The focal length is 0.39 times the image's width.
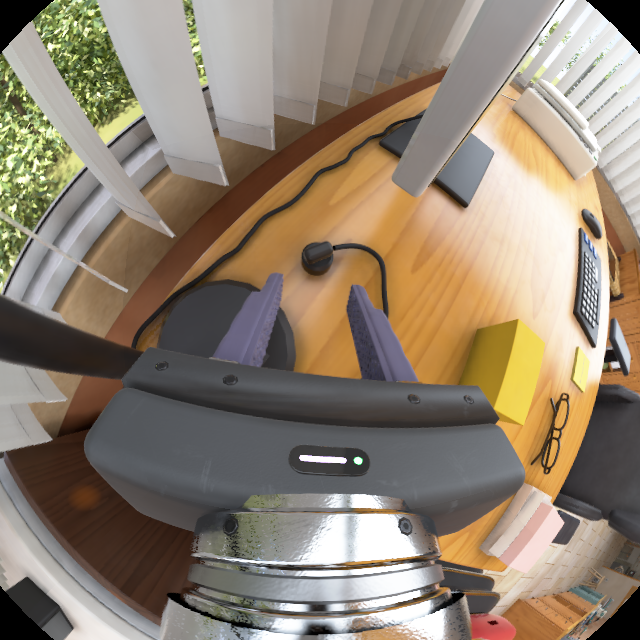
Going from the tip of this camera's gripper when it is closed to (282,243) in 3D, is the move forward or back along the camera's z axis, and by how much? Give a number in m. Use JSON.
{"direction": "forward", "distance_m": 0.066}

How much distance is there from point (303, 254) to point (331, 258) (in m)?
0.03

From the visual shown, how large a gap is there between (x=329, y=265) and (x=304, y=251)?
0.03 meters

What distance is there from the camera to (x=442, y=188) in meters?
0.31

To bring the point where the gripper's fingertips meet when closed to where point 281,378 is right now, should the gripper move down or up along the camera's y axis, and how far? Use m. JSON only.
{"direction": "down", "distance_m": 0.041}

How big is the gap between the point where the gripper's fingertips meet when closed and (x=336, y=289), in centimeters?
6.7

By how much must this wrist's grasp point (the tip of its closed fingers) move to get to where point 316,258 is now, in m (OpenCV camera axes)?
(0.000, -0.037, 0.034)

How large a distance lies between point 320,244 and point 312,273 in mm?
34

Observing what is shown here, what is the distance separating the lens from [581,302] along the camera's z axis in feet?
1.00

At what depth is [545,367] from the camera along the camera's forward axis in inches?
11.28

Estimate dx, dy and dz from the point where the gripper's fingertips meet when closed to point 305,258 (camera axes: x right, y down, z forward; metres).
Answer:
(-0.011, -0.038, 0.037)

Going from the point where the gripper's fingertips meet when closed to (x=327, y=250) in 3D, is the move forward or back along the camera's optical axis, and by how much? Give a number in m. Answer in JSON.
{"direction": "forward", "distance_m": 0.034}

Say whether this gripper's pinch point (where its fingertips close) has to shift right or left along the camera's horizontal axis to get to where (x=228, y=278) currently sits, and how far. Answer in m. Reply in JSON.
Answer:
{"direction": "left", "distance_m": 0.097}

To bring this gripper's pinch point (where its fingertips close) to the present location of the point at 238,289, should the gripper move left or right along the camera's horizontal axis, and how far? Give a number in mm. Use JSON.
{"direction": "left", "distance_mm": 77}

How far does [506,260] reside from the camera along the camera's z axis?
30.9 centimetres

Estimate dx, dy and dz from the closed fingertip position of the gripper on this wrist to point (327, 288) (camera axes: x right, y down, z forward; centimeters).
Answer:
(1.2, -1.1, 6.2)

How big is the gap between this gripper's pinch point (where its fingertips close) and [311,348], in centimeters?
7.2

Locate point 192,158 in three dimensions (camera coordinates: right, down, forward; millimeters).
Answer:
(-135, -171, 203)

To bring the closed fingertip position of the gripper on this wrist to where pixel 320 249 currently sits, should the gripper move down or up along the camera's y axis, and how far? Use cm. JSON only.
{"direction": "up", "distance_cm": 4.6}

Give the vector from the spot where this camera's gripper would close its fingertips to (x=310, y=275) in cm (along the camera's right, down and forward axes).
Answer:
(-0.7, -2.5, 6.2)
